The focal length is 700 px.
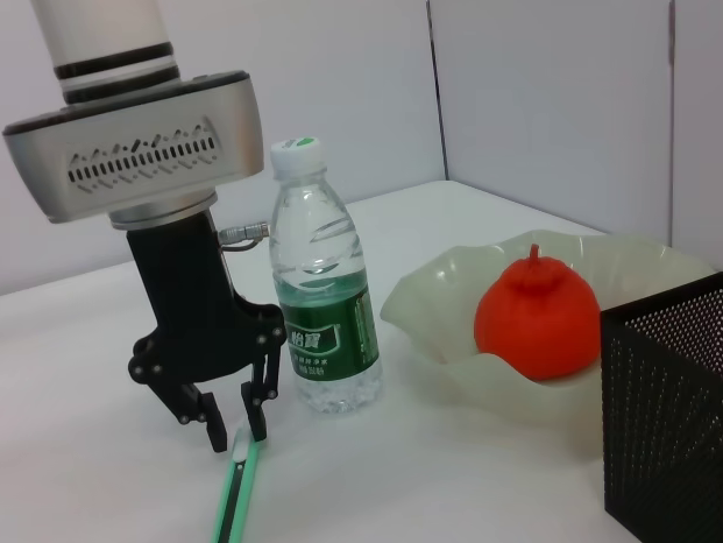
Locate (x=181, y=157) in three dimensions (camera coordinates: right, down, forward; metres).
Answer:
(-0.076, -0.048, 0.300)

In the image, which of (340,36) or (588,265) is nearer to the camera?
(588,265)

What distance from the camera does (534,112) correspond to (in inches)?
29.44

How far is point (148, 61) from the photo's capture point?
306mm

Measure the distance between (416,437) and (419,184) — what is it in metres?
0.578

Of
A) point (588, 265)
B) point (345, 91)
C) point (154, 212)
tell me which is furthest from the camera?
point (345, 91)

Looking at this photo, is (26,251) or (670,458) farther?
(26,251)

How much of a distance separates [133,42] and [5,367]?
1.391 feet

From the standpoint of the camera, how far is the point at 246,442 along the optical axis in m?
0.450

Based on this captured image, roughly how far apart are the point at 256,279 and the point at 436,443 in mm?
353

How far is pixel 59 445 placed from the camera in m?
0.488

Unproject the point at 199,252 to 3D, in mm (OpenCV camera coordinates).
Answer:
(-80, -10, 351)

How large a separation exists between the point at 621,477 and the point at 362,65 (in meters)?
0.672

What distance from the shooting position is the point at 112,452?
0.471m

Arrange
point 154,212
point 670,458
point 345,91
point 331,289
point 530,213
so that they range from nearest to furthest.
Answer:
point 670,458 < point 154,212 < point 331,289 < point 530,213 < point 345,91

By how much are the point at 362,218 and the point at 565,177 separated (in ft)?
0.821

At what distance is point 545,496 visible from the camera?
368mm

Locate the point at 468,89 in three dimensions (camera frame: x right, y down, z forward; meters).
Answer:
(0.131, -0.222, 0.861)

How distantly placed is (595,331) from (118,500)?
0.313m

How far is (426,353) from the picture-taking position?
1.467ft

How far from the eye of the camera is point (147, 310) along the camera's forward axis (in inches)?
27.30

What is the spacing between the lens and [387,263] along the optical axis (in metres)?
0.710

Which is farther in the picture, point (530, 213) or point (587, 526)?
point (530, 213)
